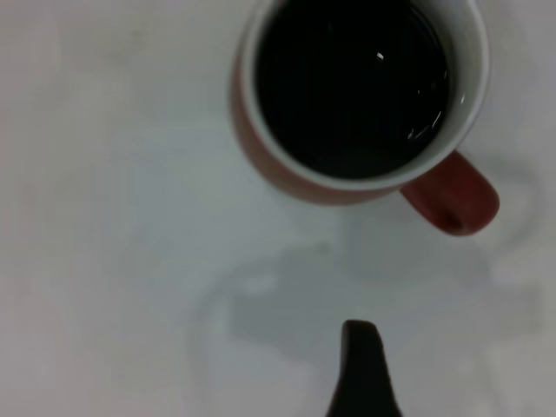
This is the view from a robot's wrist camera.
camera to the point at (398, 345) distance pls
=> About 0.286 m.
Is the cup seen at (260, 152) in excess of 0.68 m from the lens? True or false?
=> False.
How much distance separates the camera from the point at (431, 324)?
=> About 0.287 m.
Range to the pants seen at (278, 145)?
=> The camera can't see the pants from here.
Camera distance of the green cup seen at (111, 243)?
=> I can't answer that: there isn't a green cup in the photo.
